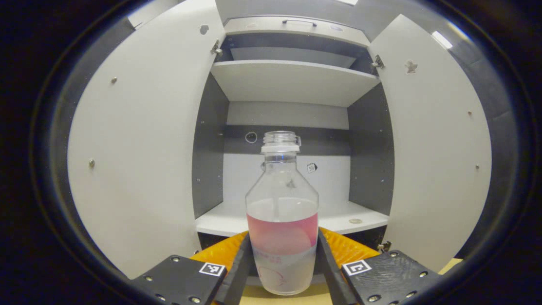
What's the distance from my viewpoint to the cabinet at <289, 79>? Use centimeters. 42.2
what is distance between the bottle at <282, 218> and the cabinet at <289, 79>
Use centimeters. 44.7
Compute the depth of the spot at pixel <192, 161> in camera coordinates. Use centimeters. 33.6
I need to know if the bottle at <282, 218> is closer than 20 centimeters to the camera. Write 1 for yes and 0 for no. 1
